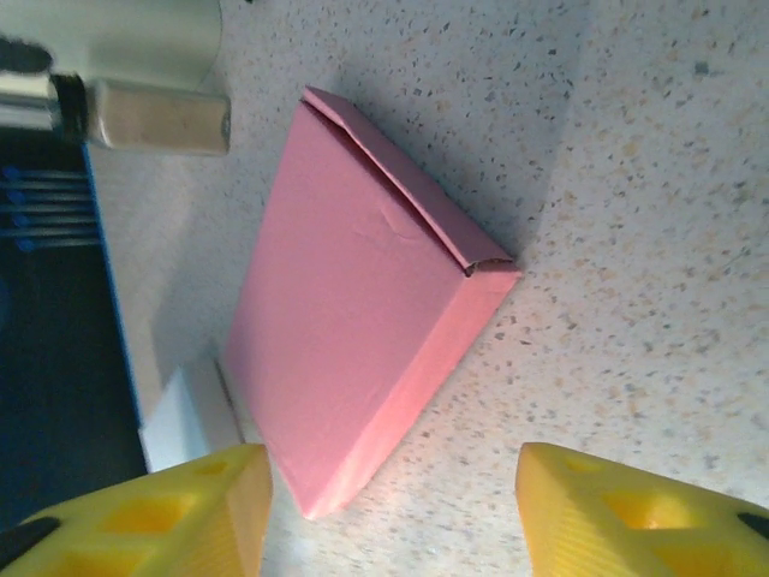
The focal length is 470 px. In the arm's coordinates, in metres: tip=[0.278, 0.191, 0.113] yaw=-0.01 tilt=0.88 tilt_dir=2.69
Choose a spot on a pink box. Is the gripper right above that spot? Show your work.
Pink box: at (375, 283)
Spot straight below the gripper: (613, 368)
Gap right in the image: about -0.086 m
Gap up in the image: about 0.026 m
Image right, in the arm's axes = (cos(yaw), sin(yaw)) = (cos(-0.01), sin(-0.01)) = (1.000, -0.010)
Image up, in the arm's axes = (-sin(yaw), cos(yaw)) = (0.010, 1.000)
Move = gap right * image right + gap up * image up = -0.086 * (1.000, -0.010) + 0.026 * (0.010, 1.000) = (-0.086, 0.027) m
Goal = tip + move = (0.278, 0.191) + (-0.086, 0.027) = (0.192, 0.218) m
Distance to move = sqrt((-0.086)^2 + 0.027^2) = 0.090 m
Lined up (within 0.02 m)? 0.090 >= 0.02, so no
